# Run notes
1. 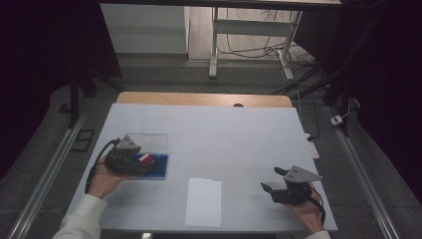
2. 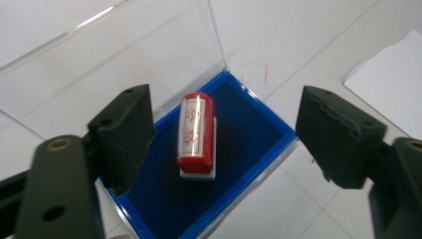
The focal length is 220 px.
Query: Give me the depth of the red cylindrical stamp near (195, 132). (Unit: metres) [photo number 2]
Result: Judging by eye, the red cylindrical stamp near (195, 132) is 0.114 meters from the camera.
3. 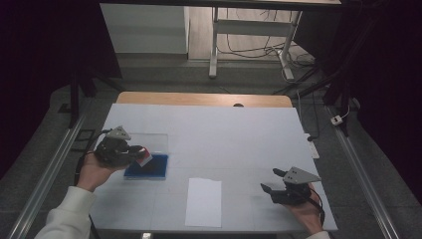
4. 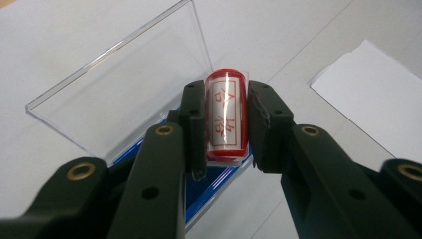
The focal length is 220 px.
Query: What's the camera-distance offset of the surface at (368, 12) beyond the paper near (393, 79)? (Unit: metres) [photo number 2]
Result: Taking the paper near (393, 79) as the reference, the surface at (368, 12) is farther away by 0.034 meters.
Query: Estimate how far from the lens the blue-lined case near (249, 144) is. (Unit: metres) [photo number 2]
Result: The camera is separated from the blue-lined case near (249, 144) by 0.166 meters.
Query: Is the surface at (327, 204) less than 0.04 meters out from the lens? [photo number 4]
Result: nope
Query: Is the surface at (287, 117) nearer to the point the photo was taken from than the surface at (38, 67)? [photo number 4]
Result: yep
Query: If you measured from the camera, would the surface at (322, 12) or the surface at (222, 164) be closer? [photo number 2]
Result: Of the surface at (322, 12) and the surface at (222, 164), the camera is closer to the surface at (222, 164).
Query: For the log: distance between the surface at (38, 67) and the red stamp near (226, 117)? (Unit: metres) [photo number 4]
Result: From the surface at (38, 67) to the red stamp near (226, 117) it is 0.250 meters.
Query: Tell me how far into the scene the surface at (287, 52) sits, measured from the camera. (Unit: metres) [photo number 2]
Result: From where the picture was taken, the surface at (287, 52) is about 0.217 meters away.
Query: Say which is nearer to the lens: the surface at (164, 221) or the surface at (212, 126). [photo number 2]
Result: Between the surface at (164, 221) and the surface at (212, 126), the lens is nearest to the surface at (212, 126).
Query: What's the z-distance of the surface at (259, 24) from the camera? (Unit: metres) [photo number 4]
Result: The surface at (259, 24) has a depth from the camera of 0.277 meters.
